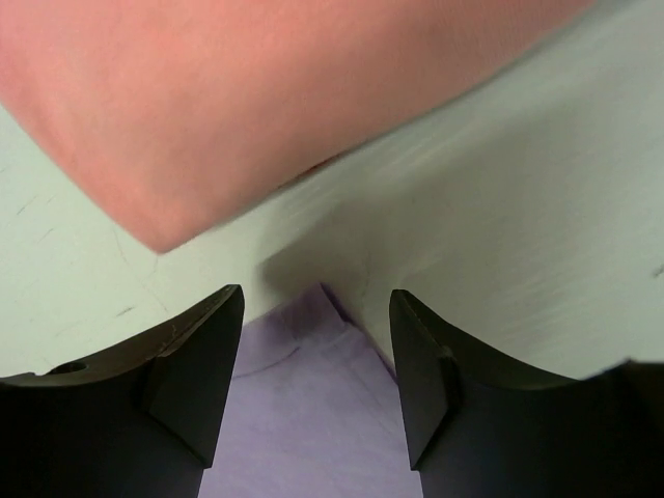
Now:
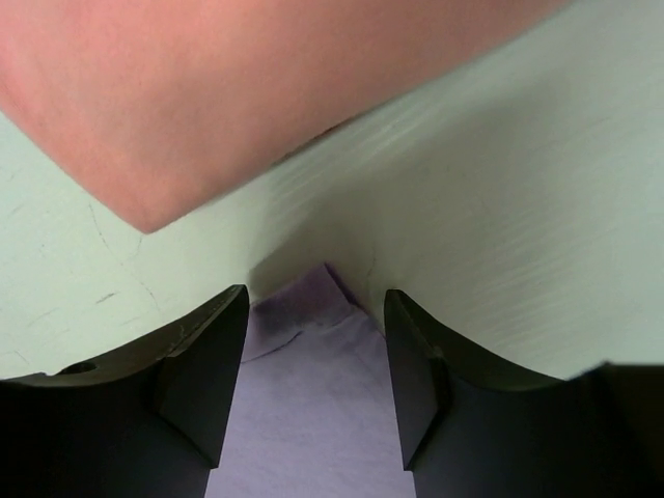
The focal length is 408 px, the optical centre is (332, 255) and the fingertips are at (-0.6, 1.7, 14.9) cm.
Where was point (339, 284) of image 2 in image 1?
[334, 303]
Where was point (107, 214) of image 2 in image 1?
[127, 237]
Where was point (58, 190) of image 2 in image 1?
[87, 215]
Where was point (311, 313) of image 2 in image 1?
[309, 329]
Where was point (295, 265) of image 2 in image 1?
[293, 284]
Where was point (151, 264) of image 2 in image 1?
[166, 281]
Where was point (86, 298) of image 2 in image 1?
[108, 311]
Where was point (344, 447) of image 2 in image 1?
[344, 461]
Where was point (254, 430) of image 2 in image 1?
[257, 440]
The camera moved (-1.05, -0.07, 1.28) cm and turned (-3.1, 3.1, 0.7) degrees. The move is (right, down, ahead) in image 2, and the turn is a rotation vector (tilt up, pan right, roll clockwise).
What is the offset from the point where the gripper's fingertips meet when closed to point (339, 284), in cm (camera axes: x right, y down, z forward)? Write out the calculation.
In image 1: (334, 303)
Lens distortion: small
Corrected for the turn = (334, 303) rotated by (3.1, -3.1, -0.7) degrees = (312, 281)
Parallax in x = 312 − 339 = -27 px
Pixels from centre = 312 − 332 = -20 px
Depth = (focal length × move right − pixels from centre × move ahead) ÷ parallax = (408 × (-1.05) − (-20) × 1.28) ÷ (-27) = (-428.4 − (-25.6)) ÷ (-27) = -402.8 ÷ (-27) = 14.9 cm
Right of the camera = (x − centre x) × depth ÷ focal length = (339 − 332) × 14.9 ÷ 408 = 0.3 cm
Down from the camera = (y − centre y) × depth ÷ focal length = (284 − 255) × 14.9 ÷ 408 = 1.1 cm
From the fingertips = (right, down, depth) − fingertips = (0.3, 1.1, 14.9) − (-0.6, 1.7, 14.9) = (0.9, -0.6, 0.0) cm
Between the fingers? yes
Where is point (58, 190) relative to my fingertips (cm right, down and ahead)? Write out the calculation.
In image 1: (87, 215)
Lens distortion: small
Corrected for the turn = (87, 215) rotated by (3.1, -3.1, -0.7) degrees = (53, 194)
Parallax in x = 53 − 58 = -5 px, too small to triangulate
Depth ≈ 15.3 cm
Right of the camera = (x − centre x) × depth ÷ focal length = (58 − 332) × 15.3 ÷ 408 = -10.3 cm
Down from the camera = (y − centre y) × depth ÷ focal length = (190 − 255) × 15.3 ÷ 408 = -2.4 cm
From the fingertips = (right, down, depth) − fingertips = (-10.3, -2.4, 15.3) − (-0.6, 1.7, 14.9) = (-9.7, -4.1, 0.4) cm
Between the fingers? no
